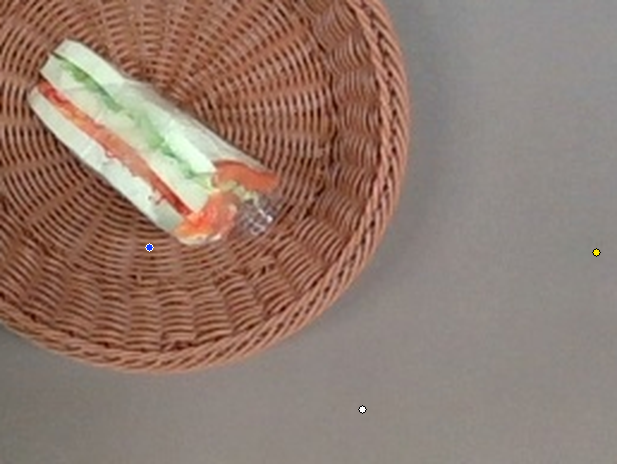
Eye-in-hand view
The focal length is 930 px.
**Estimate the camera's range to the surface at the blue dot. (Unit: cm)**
59

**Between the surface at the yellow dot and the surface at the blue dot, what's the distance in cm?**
29

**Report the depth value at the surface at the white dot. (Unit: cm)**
64

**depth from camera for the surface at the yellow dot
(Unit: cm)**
62

